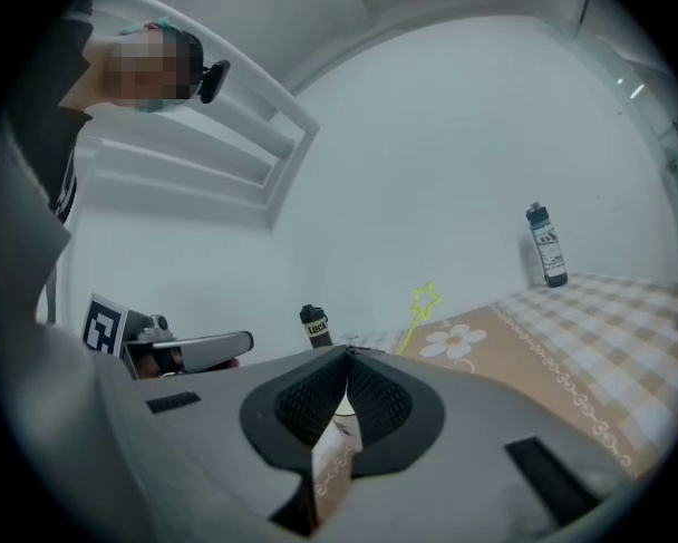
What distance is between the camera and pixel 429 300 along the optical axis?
22.32 inches

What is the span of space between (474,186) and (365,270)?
53.6 centimetres

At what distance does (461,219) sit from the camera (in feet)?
1.634

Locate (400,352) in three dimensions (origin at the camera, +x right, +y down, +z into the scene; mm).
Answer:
(177, 238, 446)

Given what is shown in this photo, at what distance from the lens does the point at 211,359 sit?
13.9 centimetres

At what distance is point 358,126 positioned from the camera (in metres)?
0.665

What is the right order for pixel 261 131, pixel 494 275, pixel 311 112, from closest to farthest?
1. pixel 494 275
2. pixel 261 131
3. pixel 311 112

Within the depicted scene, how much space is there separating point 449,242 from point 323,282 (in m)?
0.564

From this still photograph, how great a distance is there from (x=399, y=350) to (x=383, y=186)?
61.3cm

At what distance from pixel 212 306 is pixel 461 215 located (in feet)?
3.387

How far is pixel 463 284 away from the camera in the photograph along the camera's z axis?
0.508 metres

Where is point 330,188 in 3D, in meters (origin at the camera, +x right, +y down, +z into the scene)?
(-0.043, -0.397, 0.758)

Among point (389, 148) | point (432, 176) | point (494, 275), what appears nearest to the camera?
point (494, 275)

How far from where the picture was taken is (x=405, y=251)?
607 mm

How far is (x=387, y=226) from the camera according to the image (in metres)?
0.636

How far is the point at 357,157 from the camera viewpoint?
26.77 inches

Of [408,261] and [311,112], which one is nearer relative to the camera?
[408,261]

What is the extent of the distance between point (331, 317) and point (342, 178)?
2.156 feet

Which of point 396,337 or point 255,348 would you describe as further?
point 255,348

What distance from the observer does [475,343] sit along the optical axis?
317 millimetres

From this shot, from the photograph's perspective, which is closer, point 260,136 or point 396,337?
point 396,337

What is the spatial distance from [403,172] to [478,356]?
66.3 centimetres

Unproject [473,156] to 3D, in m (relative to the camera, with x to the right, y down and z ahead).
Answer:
(0.503, -0.430, 0.445)
